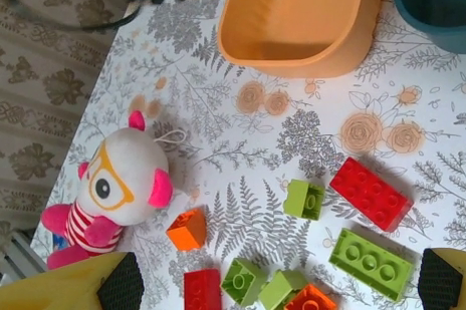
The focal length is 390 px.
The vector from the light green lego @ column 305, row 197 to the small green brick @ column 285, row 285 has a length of 7 centimeters.
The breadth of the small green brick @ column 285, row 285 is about 2 centimeters.
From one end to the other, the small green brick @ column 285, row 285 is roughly 4 centimeters.
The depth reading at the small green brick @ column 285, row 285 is 33 centimeters.
